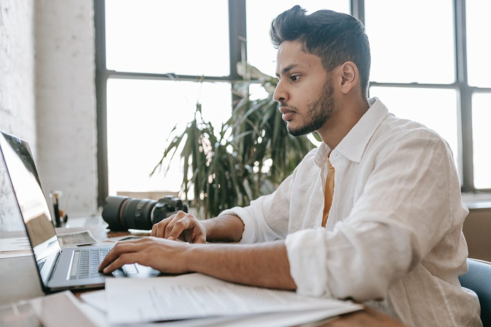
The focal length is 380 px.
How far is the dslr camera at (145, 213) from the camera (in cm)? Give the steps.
Edge pixels: (102, 211), (187, 211)
True size ≈ 33.1 cm
Size in the image = 187 - 102 = 85 px
Distance from the camera = focal length × true size / size in the image = 380 × 33.1 / 85 = 148.0 cm
